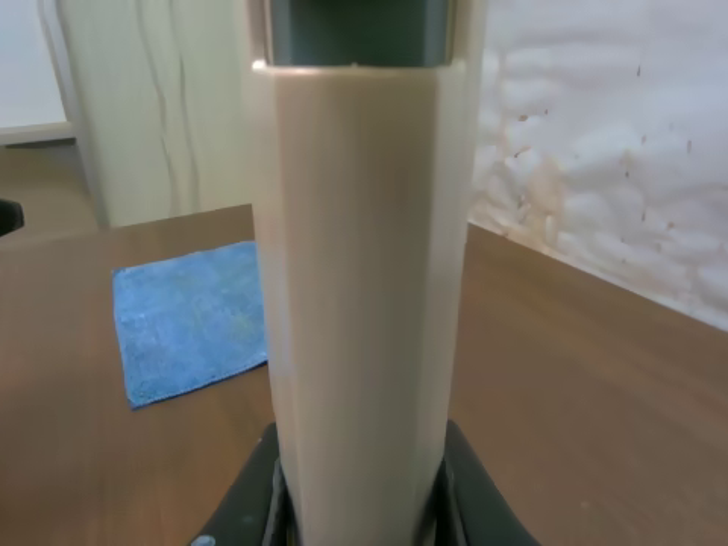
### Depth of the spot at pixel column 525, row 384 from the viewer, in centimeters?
39.5

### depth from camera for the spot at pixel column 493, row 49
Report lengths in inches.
25.0

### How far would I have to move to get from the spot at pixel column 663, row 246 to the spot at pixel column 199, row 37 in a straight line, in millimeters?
1376

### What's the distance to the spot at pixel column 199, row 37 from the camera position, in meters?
1.426

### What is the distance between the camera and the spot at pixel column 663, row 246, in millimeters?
491

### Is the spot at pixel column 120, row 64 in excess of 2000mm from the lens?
No

